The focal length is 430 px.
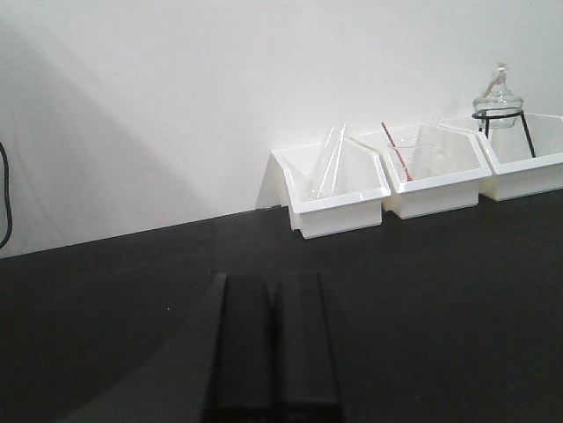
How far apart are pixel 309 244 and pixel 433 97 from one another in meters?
0.436

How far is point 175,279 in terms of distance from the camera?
631mm

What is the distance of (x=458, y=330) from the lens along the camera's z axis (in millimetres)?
417

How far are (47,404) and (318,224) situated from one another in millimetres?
425

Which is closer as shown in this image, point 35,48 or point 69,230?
point 35,48

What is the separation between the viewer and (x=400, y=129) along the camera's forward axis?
0.892 meters

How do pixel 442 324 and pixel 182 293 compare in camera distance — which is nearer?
pixel 442 324

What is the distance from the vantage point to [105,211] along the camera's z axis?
859mm

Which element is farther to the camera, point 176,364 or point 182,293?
point 182,293

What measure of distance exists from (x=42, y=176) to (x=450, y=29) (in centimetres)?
83.2

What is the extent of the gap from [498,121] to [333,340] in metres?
0.772

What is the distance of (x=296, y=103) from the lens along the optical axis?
0.853 metres

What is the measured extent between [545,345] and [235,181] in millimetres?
609

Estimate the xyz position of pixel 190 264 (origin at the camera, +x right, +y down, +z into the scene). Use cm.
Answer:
(-12.7, 11.4, 67.6)

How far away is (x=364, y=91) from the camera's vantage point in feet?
2.830

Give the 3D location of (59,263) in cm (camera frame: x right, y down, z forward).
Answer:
(-37.8, 12.7, 77.6)

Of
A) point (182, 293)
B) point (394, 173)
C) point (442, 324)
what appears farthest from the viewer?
point (394, 173)

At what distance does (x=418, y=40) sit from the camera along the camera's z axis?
84.9cm

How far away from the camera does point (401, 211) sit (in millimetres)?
705

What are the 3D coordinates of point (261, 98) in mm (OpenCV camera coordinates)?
(-21, -181, 841)

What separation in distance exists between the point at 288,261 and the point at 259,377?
55.5cm

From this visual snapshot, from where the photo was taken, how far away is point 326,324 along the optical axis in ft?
0.302

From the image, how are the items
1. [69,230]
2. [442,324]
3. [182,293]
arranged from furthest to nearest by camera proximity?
[69,230], [182,293], [442,324]
